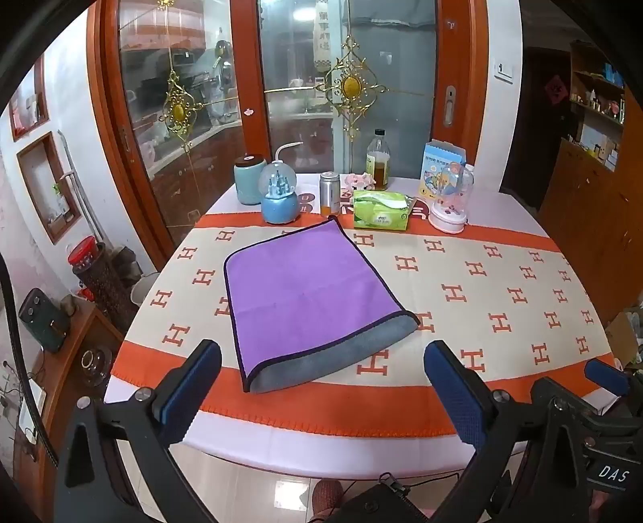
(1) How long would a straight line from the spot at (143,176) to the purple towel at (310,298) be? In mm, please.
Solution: 1146
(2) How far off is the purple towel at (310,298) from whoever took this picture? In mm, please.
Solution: 445
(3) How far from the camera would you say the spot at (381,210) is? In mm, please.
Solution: 558
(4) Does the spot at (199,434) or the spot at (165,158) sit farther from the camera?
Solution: spot at (165,158)
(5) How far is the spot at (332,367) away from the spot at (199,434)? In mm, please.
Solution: 226
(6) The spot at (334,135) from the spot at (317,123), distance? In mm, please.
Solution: 78
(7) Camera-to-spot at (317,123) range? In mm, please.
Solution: 784
